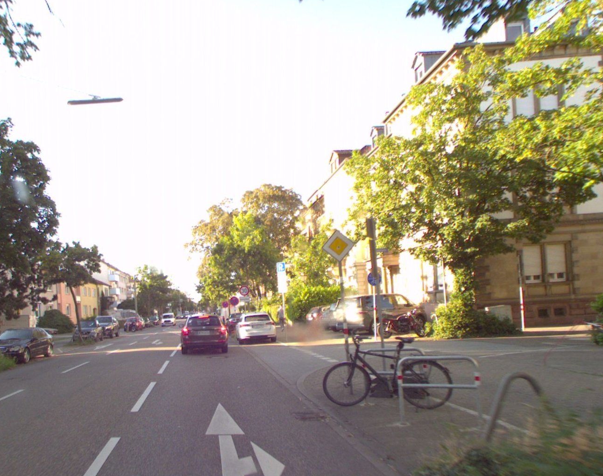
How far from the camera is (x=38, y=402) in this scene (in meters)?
7.00

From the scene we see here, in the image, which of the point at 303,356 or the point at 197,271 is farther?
the point at 197,271

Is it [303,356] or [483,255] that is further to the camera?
[483,255]

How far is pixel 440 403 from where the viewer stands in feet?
21.8

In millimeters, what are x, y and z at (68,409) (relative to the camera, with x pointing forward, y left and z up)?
(6386, 3703, -2681)

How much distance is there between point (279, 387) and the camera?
8.84m

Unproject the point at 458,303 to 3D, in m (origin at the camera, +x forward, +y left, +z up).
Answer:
(19.89, -6.06, -2.71)

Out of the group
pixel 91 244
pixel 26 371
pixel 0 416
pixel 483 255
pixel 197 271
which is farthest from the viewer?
pixel 197 271

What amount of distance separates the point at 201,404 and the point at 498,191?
17.5 metres

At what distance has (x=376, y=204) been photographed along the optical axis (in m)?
21.7

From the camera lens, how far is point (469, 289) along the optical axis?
20386mm

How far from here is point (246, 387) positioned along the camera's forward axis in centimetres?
874

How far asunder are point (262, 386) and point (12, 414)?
4727 mm

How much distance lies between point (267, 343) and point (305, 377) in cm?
1047

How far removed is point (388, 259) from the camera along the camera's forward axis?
32891 mm

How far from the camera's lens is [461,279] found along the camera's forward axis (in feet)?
66.8

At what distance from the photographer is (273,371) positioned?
11136 millimetres

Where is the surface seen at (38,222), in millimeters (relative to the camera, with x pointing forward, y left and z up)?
(15391, 9665, 716)

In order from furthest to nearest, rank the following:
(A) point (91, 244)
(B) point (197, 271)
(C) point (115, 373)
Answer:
(B) point (197, 271) > (A) point (91, 244) > (C) point (115, 373)

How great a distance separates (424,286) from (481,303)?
507 centimetres

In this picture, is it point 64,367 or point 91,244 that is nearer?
point 64,367

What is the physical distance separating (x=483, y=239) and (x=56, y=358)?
1888cm

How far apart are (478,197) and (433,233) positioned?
2.84 m
